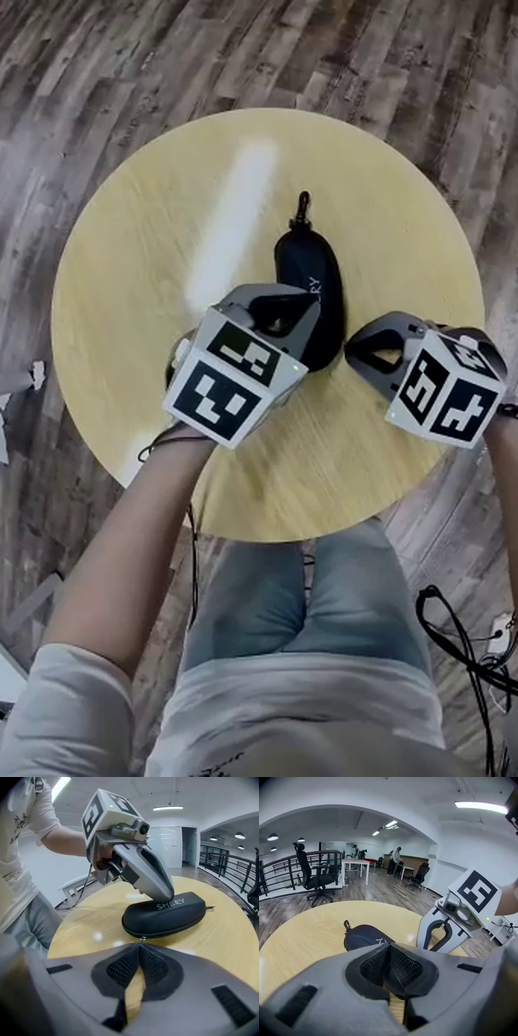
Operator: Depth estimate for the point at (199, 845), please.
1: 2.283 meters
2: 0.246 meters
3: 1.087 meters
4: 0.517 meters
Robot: 1
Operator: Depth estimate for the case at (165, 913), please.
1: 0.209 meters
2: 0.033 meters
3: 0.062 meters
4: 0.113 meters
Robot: 4
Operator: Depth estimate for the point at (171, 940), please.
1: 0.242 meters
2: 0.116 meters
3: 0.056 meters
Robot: 2
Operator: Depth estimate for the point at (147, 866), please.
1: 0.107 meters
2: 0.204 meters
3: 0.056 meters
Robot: 1
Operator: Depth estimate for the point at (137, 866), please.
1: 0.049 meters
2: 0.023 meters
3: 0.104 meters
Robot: 3
